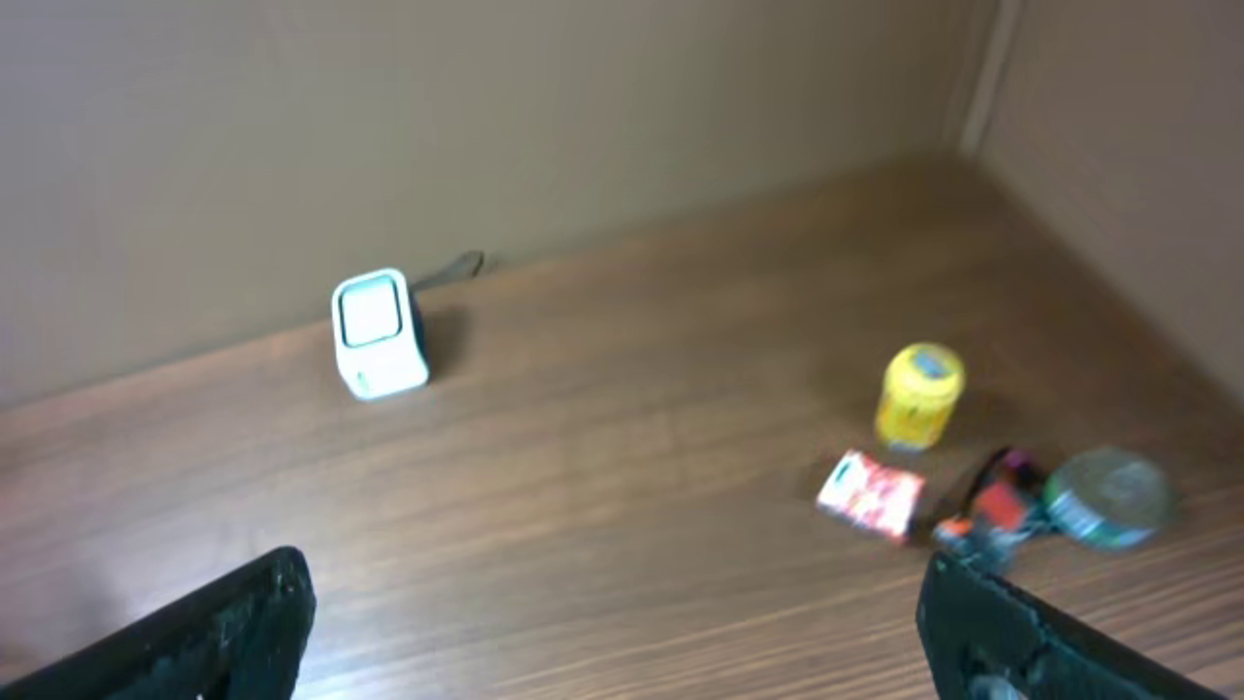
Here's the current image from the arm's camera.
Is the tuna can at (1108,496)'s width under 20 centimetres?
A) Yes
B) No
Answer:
A) Yes
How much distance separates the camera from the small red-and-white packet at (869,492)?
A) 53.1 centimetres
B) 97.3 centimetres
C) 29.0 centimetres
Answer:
A) 53.1 centimetres
